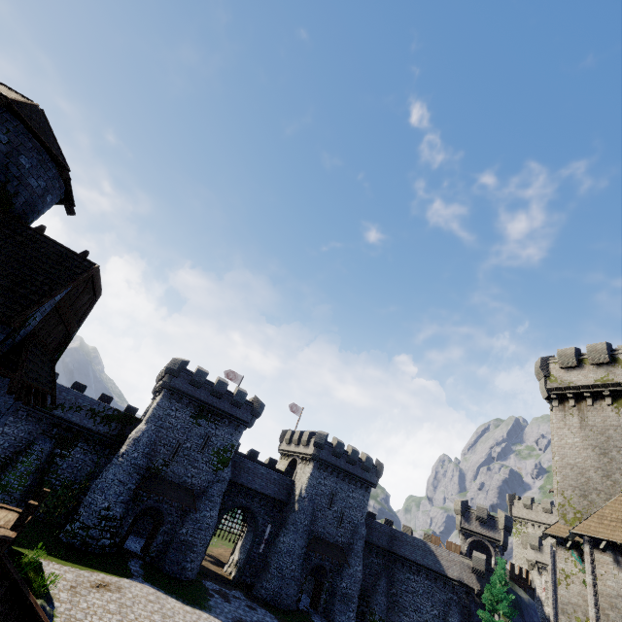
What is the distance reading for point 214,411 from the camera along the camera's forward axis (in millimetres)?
34344

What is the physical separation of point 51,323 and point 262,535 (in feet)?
120

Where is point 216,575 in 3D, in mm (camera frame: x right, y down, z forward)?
(-10264, 28687, 33688)

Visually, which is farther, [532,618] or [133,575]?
[532,618]

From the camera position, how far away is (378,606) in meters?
37.6

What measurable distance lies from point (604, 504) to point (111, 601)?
31.3m

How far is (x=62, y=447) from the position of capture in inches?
1163

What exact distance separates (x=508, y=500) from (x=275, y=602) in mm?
47621

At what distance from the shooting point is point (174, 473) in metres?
30.9

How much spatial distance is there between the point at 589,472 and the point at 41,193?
36.5 metres

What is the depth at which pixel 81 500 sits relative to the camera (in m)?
29.1

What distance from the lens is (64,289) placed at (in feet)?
31.5

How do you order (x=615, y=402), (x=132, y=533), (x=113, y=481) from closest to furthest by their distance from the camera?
(x=615, y=402)
(x=113, y=481)
(x=132, y=533)

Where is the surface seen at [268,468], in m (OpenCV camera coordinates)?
(-5.70, 21.28, 41.91)

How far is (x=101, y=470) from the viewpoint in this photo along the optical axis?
30484 mm

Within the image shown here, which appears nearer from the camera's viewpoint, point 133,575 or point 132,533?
point 133,575

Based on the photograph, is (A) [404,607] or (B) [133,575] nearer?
(B) [133,575]

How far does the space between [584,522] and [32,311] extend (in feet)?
98.8

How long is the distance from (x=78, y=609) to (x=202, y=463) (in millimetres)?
15592

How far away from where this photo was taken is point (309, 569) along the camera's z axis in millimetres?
34688

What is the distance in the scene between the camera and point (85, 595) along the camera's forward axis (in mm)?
18438

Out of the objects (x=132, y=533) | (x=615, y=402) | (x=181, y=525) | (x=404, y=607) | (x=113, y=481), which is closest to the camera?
(x=615, y=402)

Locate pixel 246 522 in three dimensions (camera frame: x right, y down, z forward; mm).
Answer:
(-7988, 26125, 38438)
